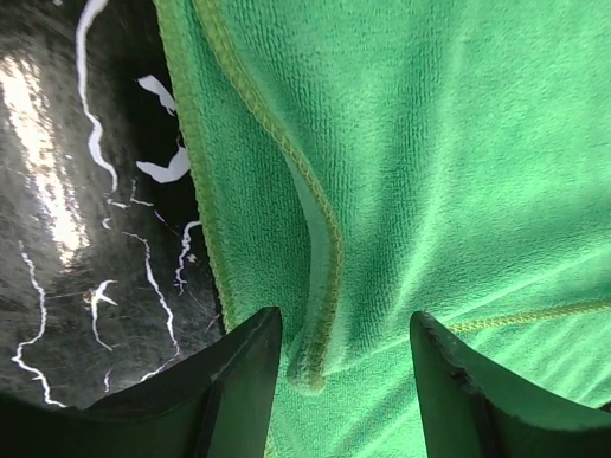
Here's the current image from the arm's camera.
**Question:** Determine if the green towel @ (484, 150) is positioned left of the end effector. Return a boolean.
**Answer:** false

**Question:** After going 4 inches forward, am I still short of the green towel? Return a boolean.
**Answer:** false

